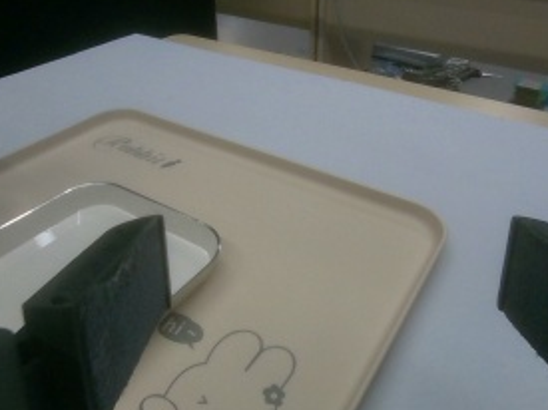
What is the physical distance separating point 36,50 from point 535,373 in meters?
0.856

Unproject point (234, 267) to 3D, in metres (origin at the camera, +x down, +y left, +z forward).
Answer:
(0.043, 0.027, 0.299)

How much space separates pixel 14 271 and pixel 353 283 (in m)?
0.231

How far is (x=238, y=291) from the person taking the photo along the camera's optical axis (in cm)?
28.3

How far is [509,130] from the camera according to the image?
17.93 inches

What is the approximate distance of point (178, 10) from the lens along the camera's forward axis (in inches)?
40.14

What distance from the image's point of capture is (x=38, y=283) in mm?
293

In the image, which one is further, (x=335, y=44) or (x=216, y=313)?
(x=335, y=44)

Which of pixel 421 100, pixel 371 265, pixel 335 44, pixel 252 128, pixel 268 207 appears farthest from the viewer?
pixel 335 44

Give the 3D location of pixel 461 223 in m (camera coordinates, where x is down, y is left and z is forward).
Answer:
(0.015, -0.148, 0.334)

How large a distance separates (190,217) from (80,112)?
25.4cm

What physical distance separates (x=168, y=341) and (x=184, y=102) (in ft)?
1.085

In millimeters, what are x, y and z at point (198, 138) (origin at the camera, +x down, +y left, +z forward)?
(-67, 75, 438)

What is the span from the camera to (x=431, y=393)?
22.6 centimetres

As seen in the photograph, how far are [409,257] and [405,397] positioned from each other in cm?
10.3

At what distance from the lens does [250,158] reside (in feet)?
1.338

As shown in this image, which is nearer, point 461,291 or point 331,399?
point 331,399

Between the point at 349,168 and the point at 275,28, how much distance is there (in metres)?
0.862

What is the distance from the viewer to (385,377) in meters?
0.234

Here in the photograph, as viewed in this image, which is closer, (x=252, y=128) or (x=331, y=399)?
(x=331, y=399)

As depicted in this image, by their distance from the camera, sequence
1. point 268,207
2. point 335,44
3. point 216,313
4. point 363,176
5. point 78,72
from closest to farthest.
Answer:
1. point 216,313
2. point 268,207
3. point 363,176
4. point 78,72
5. point 335,44

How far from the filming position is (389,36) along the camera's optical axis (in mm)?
1009

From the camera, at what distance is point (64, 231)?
0.335 m
